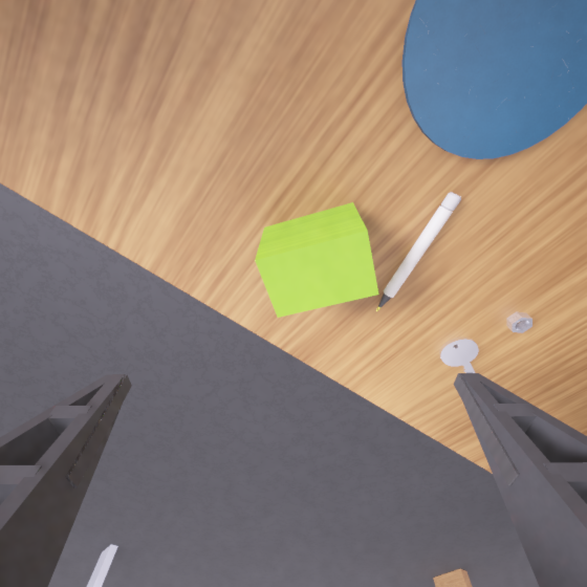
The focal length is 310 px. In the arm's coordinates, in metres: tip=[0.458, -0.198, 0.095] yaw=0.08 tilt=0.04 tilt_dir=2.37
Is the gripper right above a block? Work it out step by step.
Block: at (317, 261)
Where the gripper would land: (296, 261)
Gap right in the image: about 0.010 m
Gap up in the image: about 0.000 m
Image right, in the arm's axes = (cos(yaw), sin(yaw)) = (cos(0.08), sin(0.08)) = (0.997, 0.080)
Image up, in the arm's axes = (-sin(yaw), cos(yaw)) = (-0.080, 0.997)
Move = gap right * image right + gap up * image up = 0.010 * (0.997, 0.080) + 0.000 * (-0.080, 0.997) = (0.010, 0.001) m
New position = tip + move = (0.458, -0.198) + (0.010, 0.001) = (0.468, -0.197) m
Distance to move = sqrt(0.010^2 + 0.001^2) = 0.010 m
Lined up (within 0.02 m)? 0.010 < 0.02, so yes
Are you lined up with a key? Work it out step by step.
Key: at (459, 352)
Where the gripper would land: (296, 261)
Gap right in the image: about 0.124 m
Gap up in the image: about -0.095 m
Image right, in the arm's axes = (cos(yaw), sin(yaw)) = (cos(0.08), sin(0.08)) = (0.997, 0.080)
Image up, in the arm's axes = (-sin(yaw), cos(yaw)) = (-0.080, 0.997)
Move = gap right * image right + gap up * image up = 0.124 * (0.997, 0.080) + (-0.095) * (-0.080, 0.997) = (0.131, -0.085) m
New position = tip + move = (0.458, -0.198) + (0.131, -0.085) = (0.589, -0.283) m
Distance to move = sqrt(0.131^2 + (-0.085)^2) = 0.156 m
Lined up (within 0.02 m)? 0.156 >= 0.02, so no
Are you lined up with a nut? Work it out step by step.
Nut: at (522, 324)
Where the gripper would land: (296, 261)
Gap right in the image: about 0.160 m
Gap up in the image: about -0.068 m
Image right, in the arm's axes = (cos(yaw), sin(yaw)) = (cos(0.08), sin(0.08)) = (0.997, 0.080)
Image up, in the arm's axes = (-sin(yaw), cos(yaw)) = (-0.080, 0.997)
Move = gap right * image right + gap up * image up = 0.160 * (0.997, 0.080) + (-0.068) * (-0.080, 0.997) = (0.165, -0.055) m
New position = tip + move = (0.458, -0.198) + (0.165, -0.055) = (0.623, -0.253) m
Distance to move = sqrt(0.165^2 + (-0.055)^2) = 0.174 m
Lined up (within 0.02 m)? 0.174 >= 0.02, so no
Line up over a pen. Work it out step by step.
Pen: at (420, 246)
Where the gripper would land: (296, 261)
Gap right in the image: about 0.074 m
Gap up in the image: about -0.008 m, after correcting for the viewing angle (in raw pixels, the point is above the landing spot)
Image right, in the arm's axes = (cos(yaw), sin(yaw)) = (cos(0.08), sin(0.08)) = (0.997, 0.080)
Image up, in the arm's axes = (-sin(yaw), cos(yaw)) = (-0.080, 0.997)
Move = gap right * image right + gap up * image up = 0.074 * (0.997, 0.080) + (-0.008) * (-0.080, 0.997) = (0.074, -0.002) m
New position = tip + move = (0.458, -0.198) + (0.074, -0.002) = (0.532, -0.200) m
Distance to move = sqrt(0.074^2 + (-0.002)^2) = 0.074 m
Already lined up (within 0.02 m)? 0.074 >= 0.02, so no
